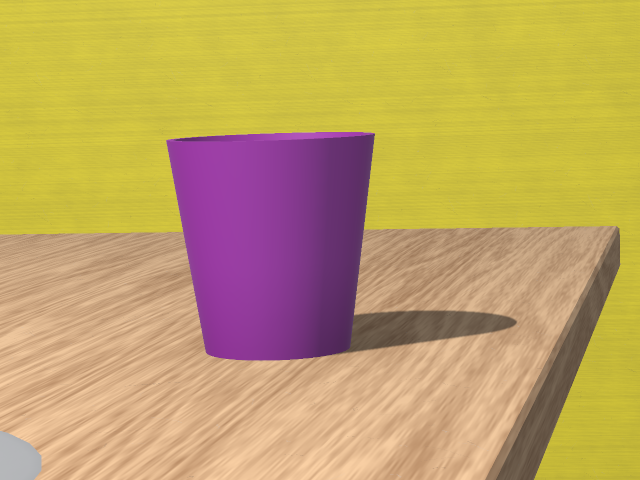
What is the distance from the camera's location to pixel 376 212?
3270 mm

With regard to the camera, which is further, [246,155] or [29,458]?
[246,155]

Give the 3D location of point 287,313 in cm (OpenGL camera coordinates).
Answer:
(-1.3, -2.9, -72.0)

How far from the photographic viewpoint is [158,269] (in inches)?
42.67

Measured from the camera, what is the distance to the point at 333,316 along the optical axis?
2.396 ft

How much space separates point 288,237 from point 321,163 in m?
0.03

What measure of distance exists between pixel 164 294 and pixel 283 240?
256mm

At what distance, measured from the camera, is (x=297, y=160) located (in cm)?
70.7

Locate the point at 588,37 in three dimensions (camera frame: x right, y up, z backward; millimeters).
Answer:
(478, 360, -3204)

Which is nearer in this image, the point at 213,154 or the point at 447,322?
the point at 213,154

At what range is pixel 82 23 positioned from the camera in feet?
10.79

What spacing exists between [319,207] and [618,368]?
2.61 metres

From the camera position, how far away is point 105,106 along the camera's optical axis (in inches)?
129.89

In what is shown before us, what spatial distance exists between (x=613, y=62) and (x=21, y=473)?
2852 millimetres

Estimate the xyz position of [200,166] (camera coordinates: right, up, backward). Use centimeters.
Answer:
(-4.7, 2.9, -71.6)

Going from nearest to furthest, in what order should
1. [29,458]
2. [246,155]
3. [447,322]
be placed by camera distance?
[29,458]
[246,155]
[447,322]

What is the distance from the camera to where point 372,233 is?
1278mm

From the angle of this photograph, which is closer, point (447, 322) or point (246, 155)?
point (246, 155)

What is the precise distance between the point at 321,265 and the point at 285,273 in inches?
0.61

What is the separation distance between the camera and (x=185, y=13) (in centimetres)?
326.9

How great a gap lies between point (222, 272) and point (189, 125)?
8.473 feet

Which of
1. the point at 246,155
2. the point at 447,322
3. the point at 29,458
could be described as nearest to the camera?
the point at 29,458

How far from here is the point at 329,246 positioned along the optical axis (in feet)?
2.37
